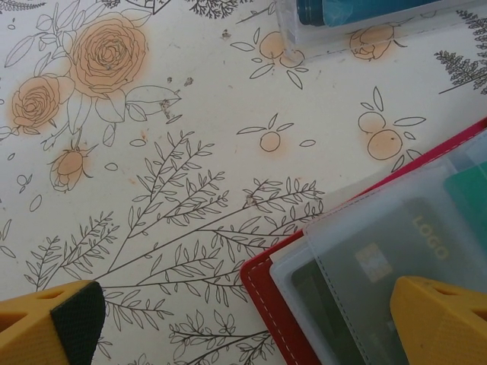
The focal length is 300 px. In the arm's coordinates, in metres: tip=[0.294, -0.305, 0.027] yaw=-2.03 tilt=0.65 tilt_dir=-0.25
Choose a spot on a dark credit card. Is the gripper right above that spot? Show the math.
Dark credit card: at (396, 243)
Where the gripper would land: (253, 286)
Gap right in the picture ~ 0.049 m
Gap up in the picture ~ 0.014 m
Picture right, in the arm's axes = (cos(yaw), sin(yaw)) = (cos(-2.03), sin(-2.03)) = (-0.443, -0.896)
Picture up, in the arm's axes = (-sin(yaw), cos(yaw)) = (0.896, -0.443)
Move = gap right * picture right + gap up * picture up = 0.049 * (-0.443, -0.896) + 0.014 * (0.896, -0.443) = (-0.009, -0.050) m
New position = tip + move = (0.294, -0.305) + (-0.009, -0.050) = (0.285, -0.355) m
Distance to move = sqrt((-0.009)**2 + (-0.050)**2) = 0.051 m
Lined up (within 0.02 m)? 0.051 >= 0.02, so no
